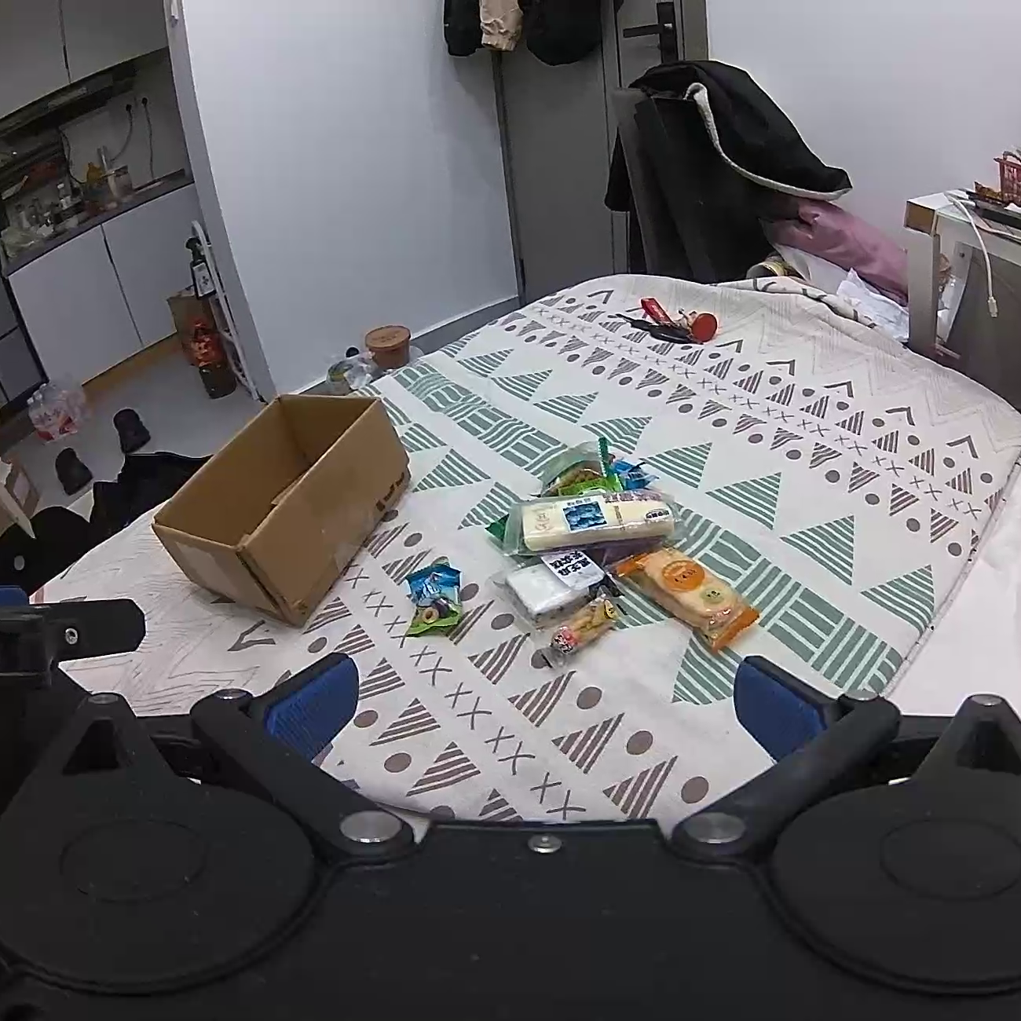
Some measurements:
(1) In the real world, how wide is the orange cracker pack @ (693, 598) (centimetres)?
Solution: 4.1 cm
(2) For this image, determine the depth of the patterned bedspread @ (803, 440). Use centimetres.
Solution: 54.8 cm
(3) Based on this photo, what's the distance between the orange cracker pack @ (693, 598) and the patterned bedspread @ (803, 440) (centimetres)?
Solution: 25.9 cm
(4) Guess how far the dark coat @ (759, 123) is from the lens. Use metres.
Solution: 0.771 m
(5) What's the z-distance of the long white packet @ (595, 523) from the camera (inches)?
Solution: 16.9 in
